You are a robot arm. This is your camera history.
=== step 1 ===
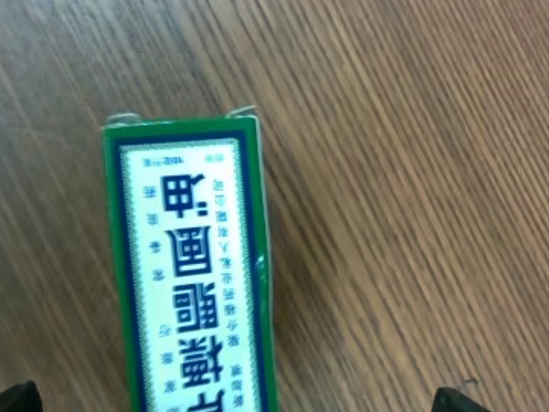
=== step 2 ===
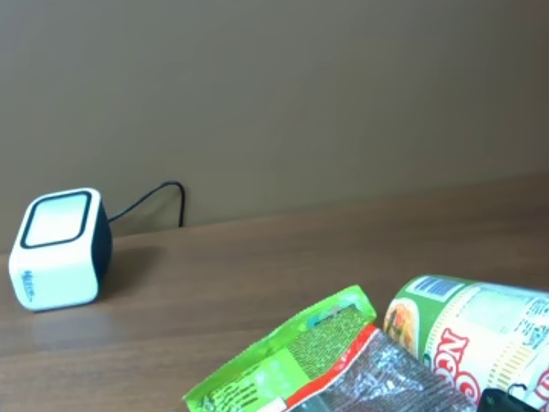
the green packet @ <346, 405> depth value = 265 millimetres
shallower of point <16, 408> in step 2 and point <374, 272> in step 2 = point <16, 408> in step 2
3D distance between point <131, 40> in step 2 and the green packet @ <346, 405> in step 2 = 456 millimetres
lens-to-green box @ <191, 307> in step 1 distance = 96 millimetres
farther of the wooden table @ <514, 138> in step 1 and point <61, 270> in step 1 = the wooden table @ <514, 138> in step 1
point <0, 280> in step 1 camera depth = 114 millimetres
